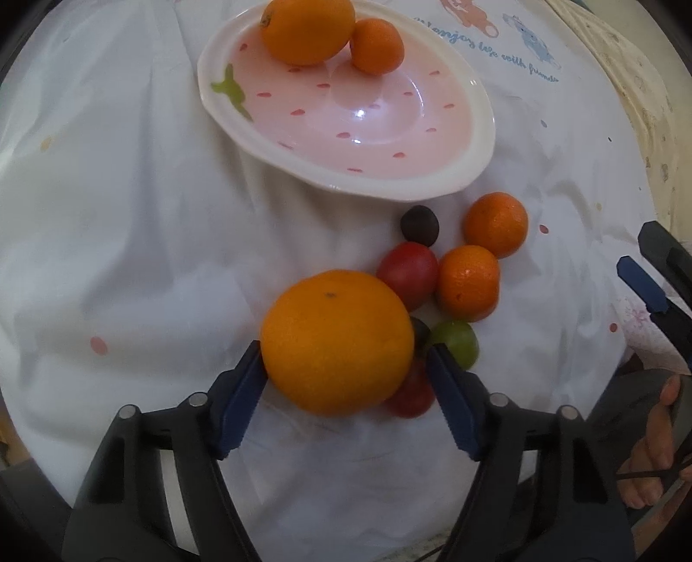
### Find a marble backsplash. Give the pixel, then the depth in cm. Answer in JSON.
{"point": null, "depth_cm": null}

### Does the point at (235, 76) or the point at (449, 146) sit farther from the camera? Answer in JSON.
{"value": "point at (449, 146)"}

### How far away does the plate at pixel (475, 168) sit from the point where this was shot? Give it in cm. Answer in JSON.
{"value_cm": 13.7}

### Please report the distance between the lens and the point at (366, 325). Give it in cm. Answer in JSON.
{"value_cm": 9.1}

